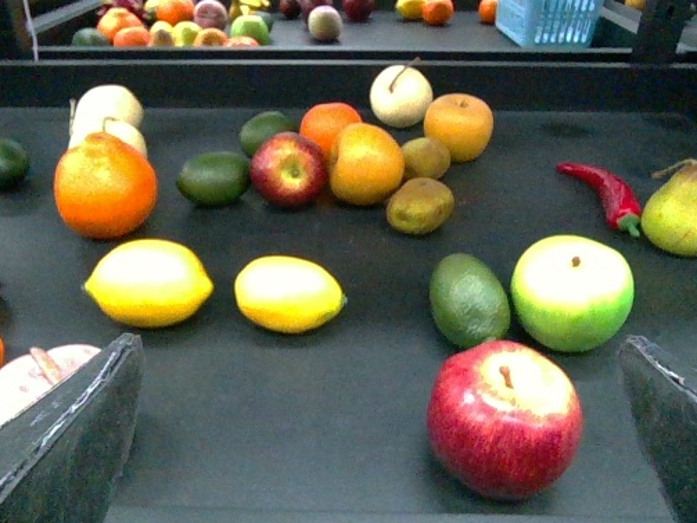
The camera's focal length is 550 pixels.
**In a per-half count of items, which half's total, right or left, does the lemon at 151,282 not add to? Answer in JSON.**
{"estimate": "right"}

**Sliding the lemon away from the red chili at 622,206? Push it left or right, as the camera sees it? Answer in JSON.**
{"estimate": "left"}

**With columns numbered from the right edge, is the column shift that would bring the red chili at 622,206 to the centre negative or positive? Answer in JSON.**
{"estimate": "positive"}

